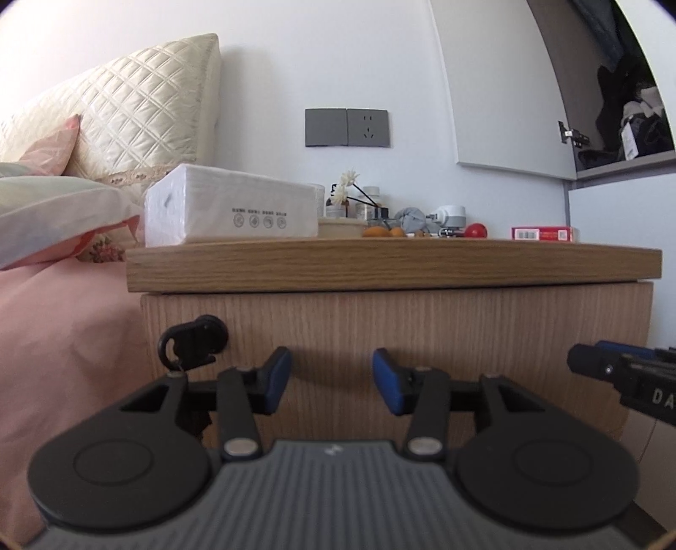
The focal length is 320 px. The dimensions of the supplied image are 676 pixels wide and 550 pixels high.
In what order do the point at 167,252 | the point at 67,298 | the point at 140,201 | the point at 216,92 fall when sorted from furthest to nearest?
1. the point at 216,92
2. the point at 140,201
3. the point at 67,298
4. the point at 167,252

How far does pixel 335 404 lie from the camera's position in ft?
0.553

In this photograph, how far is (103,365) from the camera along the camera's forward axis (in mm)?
198

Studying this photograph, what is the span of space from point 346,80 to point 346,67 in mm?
36

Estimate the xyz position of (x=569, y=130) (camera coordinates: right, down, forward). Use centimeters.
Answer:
(59.5, -38.2, 55.9)

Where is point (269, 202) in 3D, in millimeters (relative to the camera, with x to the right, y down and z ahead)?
(-53, -62, 242)

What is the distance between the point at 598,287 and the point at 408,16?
0.757 metres

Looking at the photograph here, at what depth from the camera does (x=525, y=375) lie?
0.549 ft

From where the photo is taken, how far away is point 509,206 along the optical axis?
2.000ft

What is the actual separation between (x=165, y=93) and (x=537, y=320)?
2.058 feet

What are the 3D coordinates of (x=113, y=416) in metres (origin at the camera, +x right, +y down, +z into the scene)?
(-0.058, 0.035, 0.060)

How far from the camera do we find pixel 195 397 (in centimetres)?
9.1

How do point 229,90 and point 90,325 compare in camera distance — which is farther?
point 229,90

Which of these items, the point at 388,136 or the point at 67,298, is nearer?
the point at 67,298

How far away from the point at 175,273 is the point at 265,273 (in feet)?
0.168

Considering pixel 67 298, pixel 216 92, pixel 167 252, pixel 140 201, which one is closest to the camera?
pixel 167 252

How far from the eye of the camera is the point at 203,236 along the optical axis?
196 mm

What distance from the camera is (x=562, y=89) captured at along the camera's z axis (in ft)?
1.792

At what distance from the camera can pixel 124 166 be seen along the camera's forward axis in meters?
0.427

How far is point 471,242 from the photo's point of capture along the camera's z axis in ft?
0.491

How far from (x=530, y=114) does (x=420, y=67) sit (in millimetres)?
286

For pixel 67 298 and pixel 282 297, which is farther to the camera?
pixel 67 298

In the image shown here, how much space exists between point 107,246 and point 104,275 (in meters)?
0.217
